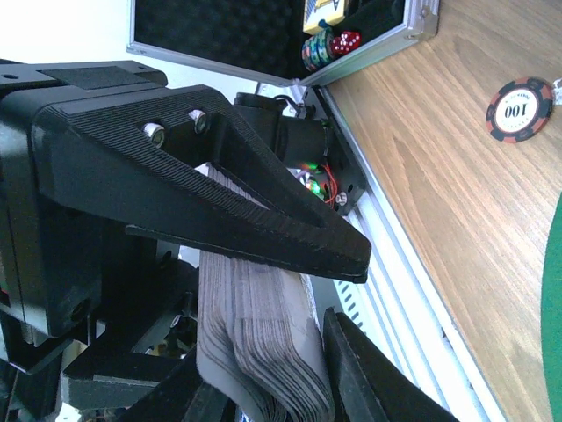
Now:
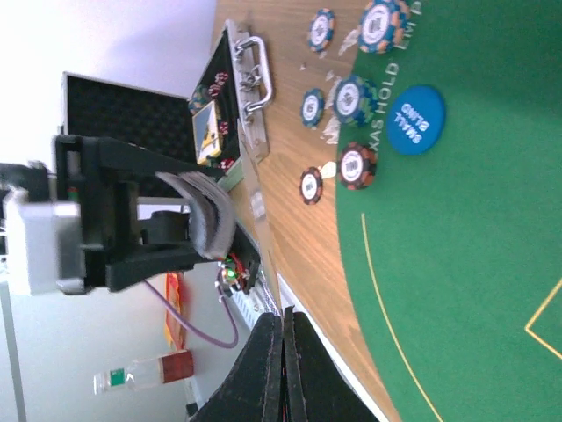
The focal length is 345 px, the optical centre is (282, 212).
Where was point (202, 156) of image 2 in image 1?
[312, 20]
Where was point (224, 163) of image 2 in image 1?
[345, 37]
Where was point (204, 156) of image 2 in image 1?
[315, 21]
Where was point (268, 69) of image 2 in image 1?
out of view
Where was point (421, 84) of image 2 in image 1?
out of view
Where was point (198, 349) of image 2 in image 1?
hidden
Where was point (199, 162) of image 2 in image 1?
[307, 28]
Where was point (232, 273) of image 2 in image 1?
[317, 189]
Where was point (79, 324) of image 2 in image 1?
hidden
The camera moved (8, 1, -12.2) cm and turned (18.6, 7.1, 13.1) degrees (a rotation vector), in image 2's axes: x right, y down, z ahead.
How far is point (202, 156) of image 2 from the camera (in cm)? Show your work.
Match in image 1: (312, 20)
Lens distortion: small
Corrected for the turn = (312, 20) rotated by (-18.6, -7.1, -13.1) degrees = (241, 150)
Disparity in x = 241 - 202 = 39 px
Pixels from centre = 241 - 282 = -41 px
Depth = (focal length * move right - pixels from centre * move ahead) / disparity = (345 * 8 - (-41) * (-12.2)) / 39 = (2760 - 500.2) / 39 = 2259.8 / 39 = 57.9 cm
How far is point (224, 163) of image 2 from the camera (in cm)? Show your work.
Match in image 1: (345, 37)
Lens distortion: small
Corrected for the turn = (345, 37) rotated by (-18.6, -7.1, -13.1) degrees = (273, 158)
Disparity in x = 273 - 224 = 49 px
Pixels from centre = 273 - 282 = -9 px
Depth = (focal length * move right - pixels from centre * move ahead) / disparity = (345 * 8 - (-9) * (-12.2)) / 49 = (2760 - 109.8) / 49 = 2650.2 / 49 = 54.1 cm
